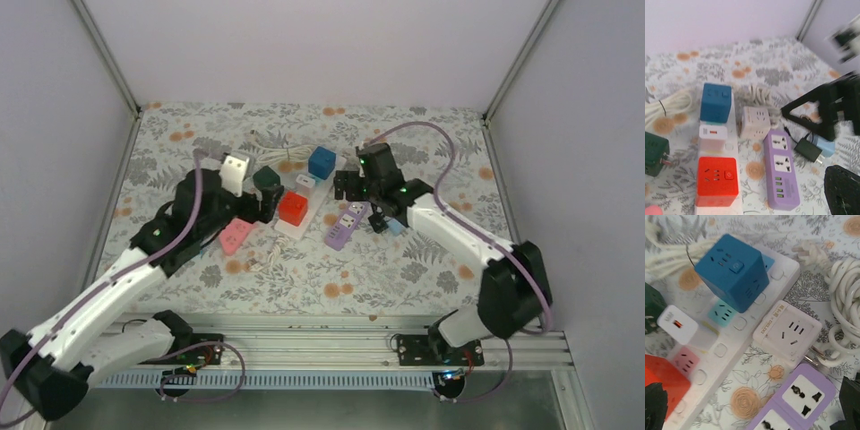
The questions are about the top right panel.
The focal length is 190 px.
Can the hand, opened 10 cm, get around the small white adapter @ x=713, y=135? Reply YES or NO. YES.
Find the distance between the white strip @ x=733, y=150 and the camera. 38.9 cm.
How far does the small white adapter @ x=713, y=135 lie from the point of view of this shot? 34.1 cm.
